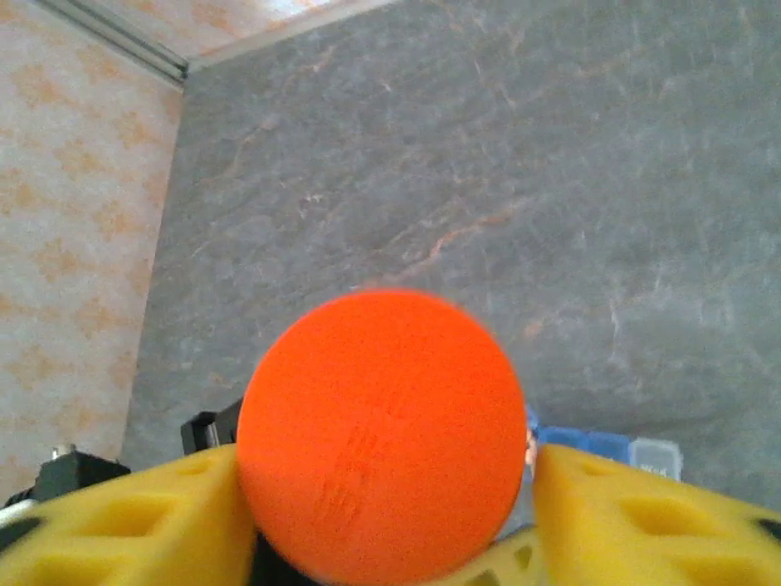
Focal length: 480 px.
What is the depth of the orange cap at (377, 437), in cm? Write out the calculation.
Real size ~ 4.8 cm
Endpoints: (238, 437), (525, 437)
Size in pixels = 525 - 238 = 287 px
Depth = focal length * real size / size in pixels = 480 * 4.8 / 287 = 8.0 cm
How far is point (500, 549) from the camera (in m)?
0.129
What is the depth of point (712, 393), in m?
0.308
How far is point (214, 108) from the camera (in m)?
0.660
